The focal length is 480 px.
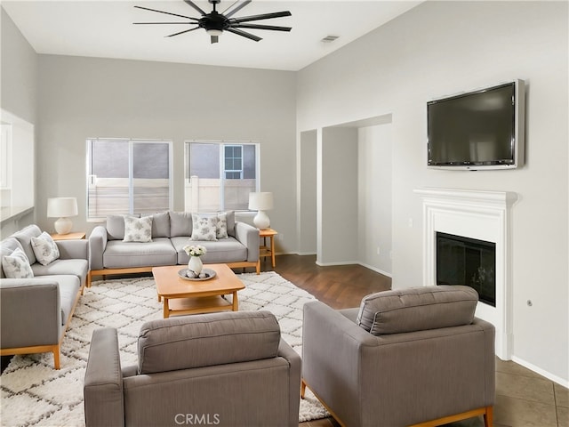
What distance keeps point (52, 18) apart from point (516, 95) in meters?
4.93

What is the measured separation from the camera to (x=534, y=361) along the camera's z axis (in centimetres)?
364

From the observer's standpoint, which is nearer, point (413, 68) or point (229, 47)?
point (413, 68)

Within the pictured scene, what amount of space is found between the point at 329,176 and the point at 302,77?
1.86 metres

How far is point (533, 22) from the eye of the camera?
11.9 feet

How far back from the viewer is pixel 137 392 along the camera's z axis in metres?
1.98

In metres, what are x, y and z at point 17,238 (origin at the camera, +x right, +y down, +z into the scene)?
(-2.72, 0.26, 4.91)

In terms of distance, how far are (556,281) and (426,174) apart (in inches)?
72.1

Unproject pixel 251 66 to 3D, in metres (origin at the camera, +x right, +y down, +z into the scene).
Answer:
(-0.55, -2.43, 7.98)

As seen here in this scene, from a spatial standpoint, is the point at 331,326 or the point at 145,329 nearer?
the point at 145,329

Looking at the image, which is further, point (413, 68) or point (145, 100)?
point (145, 100)

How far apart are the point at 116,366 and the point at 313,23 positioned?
4.72 metres

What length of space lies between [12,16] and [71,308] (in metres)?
3.44

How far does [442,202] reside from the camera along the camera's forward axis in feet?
15.0

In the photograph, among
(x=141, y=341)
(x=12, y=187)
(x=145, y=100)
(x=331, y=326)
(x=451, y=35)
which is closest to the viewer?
(x=141, y=341)

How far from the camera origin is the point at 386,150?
6.82 meters

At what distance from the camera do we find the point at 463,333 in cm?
258

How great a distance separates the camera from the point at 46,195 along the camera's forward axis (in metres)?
7.23

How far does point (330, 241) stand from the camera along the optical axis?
7574 millimetres

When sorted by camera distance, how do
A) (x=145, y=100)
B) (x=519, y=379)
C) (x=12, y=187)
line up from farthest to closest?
(x=145, y=100) > (x=12, y=187) > (x=519, y=379)

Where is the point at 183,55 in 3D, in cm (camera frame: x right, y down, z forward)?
(-152, -238, 728)

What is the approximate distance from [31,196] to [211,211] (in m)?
2.70

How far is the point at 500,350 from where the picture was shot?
3.88 metres
